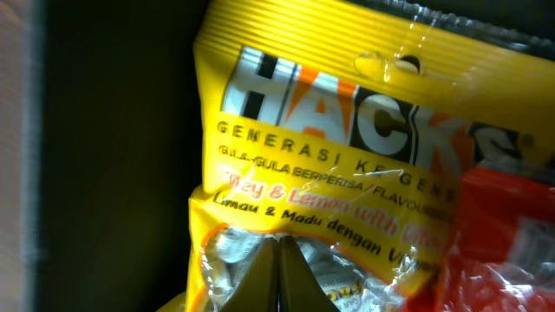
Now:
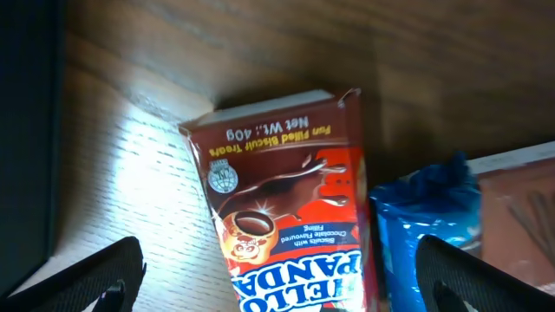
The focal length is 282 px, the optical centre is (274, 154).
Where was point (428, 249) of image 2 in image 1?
on the gripper
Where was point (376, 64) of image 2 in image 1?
out of view
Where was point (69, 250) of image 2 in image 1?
out of view
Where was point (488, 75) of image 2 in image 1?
out of view
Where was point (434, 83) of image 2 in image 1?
out of view
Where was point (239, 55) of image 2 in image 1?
out of view
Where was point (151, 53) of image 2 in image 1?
out of view
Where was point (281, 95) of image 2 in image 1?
out of view
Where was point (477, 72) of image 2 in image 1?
out of view
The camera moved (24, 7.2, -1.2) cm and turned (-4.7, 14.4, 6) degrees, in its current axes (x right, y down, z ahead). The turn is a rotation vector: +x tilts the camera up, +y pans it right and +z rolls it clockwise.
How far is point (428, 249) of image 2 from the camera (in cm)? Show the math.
Same point in image 1: it moves with the camera, so can't triangulate
Depth by eye ≈ 8.8 cm
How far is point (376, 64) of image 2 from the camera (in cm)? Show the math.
Same point in image 1: out of view, so can't triangulate
Depth by eye ≈ 13.3 cm
